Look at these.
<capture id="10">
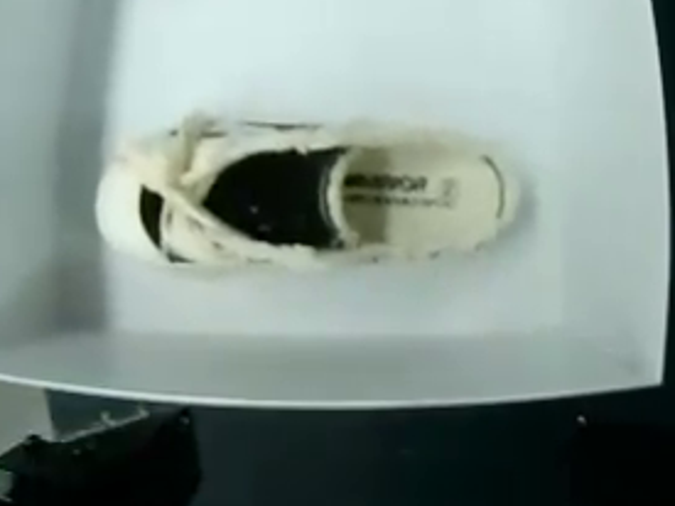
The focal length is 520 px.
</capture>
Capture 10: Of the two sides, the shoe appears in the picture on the left.
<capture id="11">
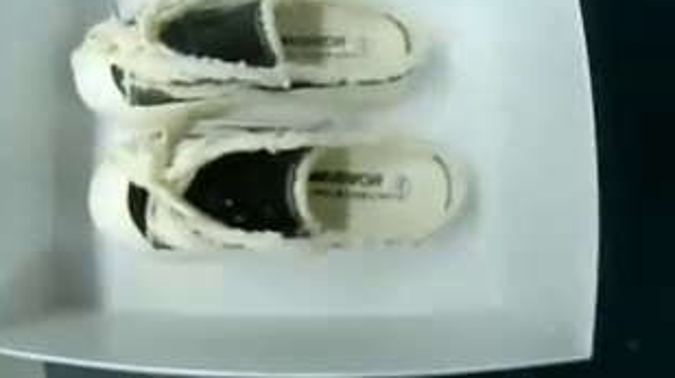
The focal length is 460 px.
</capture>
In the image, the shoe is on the left.
